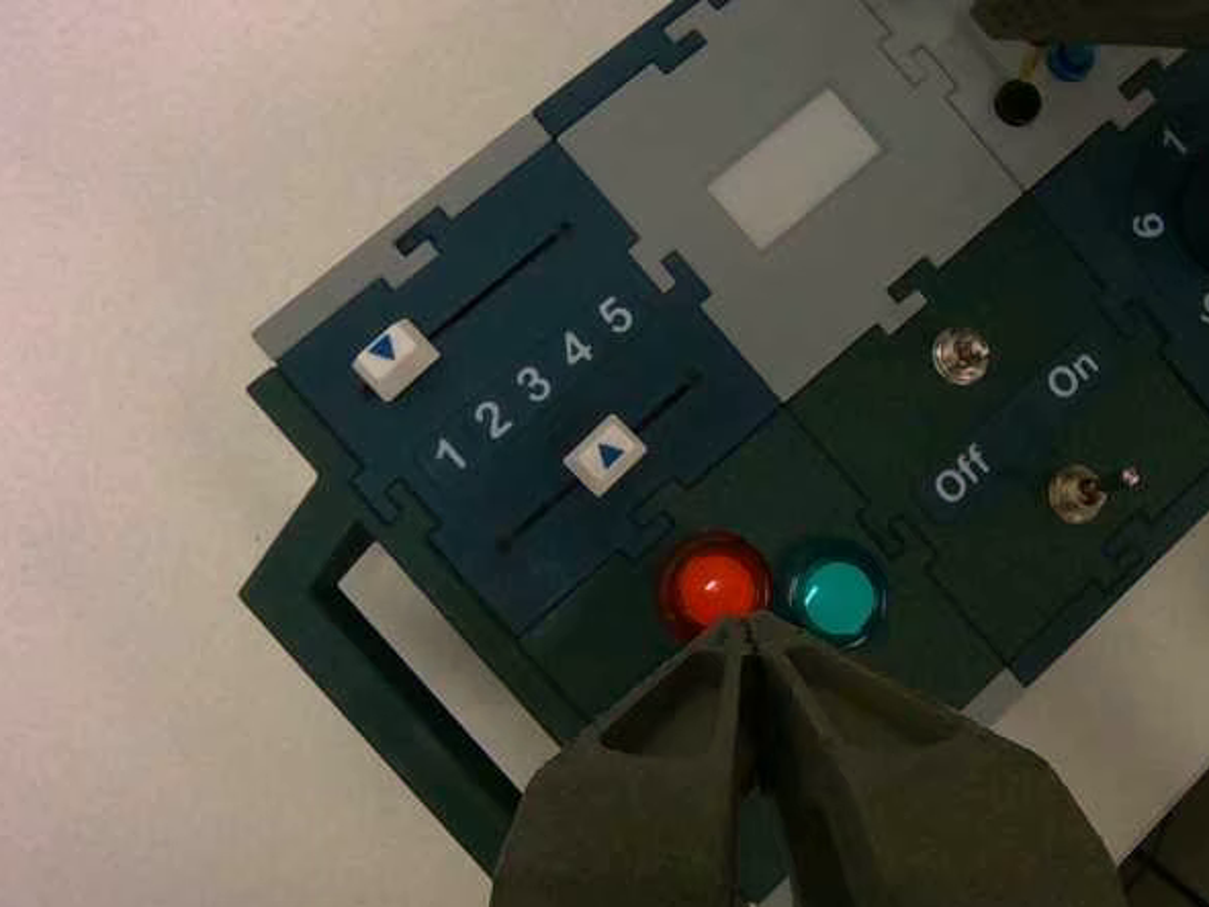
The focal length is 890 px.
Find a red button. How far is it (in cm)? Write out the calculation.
Pixel: (714, 586)
Opposite edges: (662, 602), (761, 563)
Span in the image = √((761 - 662)² + (602 - 563)²) = 106 px
Real span ≈ 2.9 cm
Depth = focal length · real span / span in the image = 890 · 2.9 / 106 = 24.3 cm
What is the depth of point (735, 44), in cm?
25.5
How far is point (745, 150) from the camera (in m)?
0.254
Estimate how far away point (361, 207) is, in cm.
32.5
